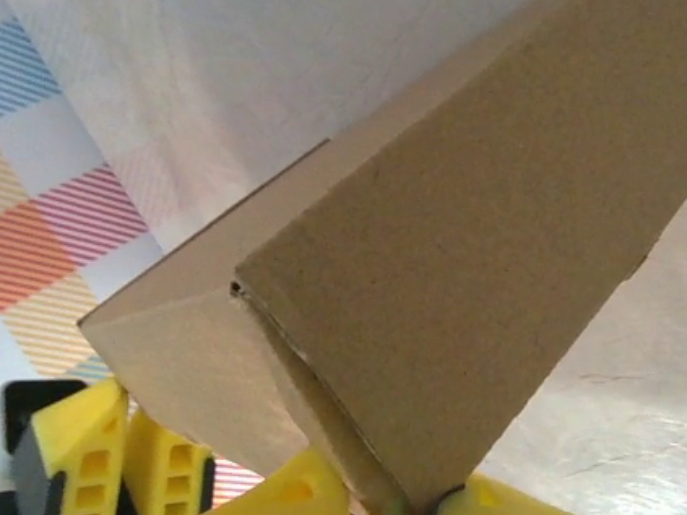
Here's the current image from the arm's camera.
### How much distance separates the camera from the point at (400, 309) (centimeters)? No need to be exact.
Somewhere near 8 cm.

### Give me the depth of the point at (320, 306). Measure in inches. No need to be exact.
Maybe 3 in.

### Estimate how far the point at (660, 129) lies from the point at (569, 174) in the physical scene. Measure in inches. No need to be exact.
I get 1 in.

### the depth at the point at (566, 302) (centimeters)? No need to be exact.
9 cm, roughly.

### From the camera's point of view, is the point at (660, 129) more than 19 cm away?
nope

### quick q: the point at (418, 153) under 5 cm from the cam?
nope

